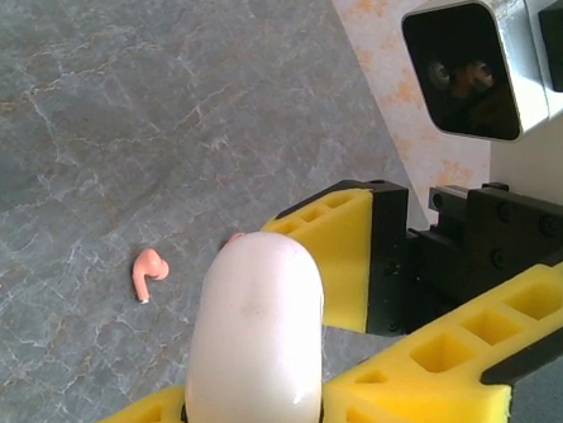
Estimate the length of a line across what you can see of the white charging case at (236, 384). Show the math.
True span ≈ 2.0 cm
Edges: (185, 384), (321, 386)
Span in the image = √((321 − 185)² + (386 − 384)²) = 136 px
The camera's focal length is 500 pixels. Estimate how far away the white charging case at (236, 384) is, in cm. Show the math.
Depth = focal length × true span / span in the image = 500 × 2.0 / 136 = 7.4 cm
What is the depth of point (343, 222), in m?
0.180
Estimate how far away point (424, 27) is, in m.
0.140
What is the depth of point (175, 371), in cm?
30.4
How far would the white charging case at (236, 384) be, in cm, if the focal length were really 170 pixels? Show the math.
Depth = focal length × true span / span in the image = 170 × 2.0 / 136 = 2.5 cm
